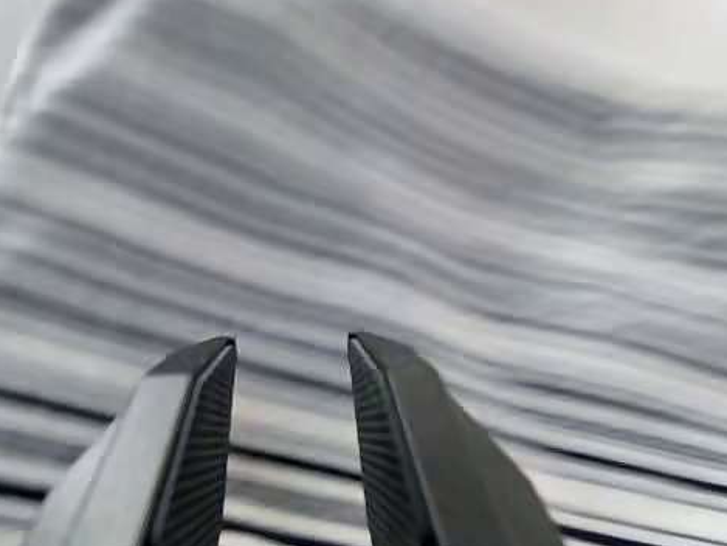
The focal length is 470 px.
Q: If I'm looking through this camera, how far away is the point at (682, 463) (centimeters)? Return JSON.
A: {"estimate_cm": 17.5}
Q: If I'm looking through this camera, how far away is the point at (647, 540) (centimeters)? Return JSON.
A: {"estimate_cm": 16.5}
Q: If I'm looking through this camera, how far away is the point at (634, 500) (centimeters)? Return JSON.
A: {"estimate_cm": 16.7}
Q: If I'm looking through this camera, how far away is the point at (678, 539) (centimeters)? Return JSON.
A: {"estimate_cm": 16.7}
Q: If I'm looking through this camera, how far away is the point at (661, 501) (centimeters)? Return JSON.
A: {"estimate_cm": 16.9}
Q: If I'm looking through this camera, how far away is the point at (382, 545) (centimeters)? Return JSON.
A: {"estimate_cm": 7.0}
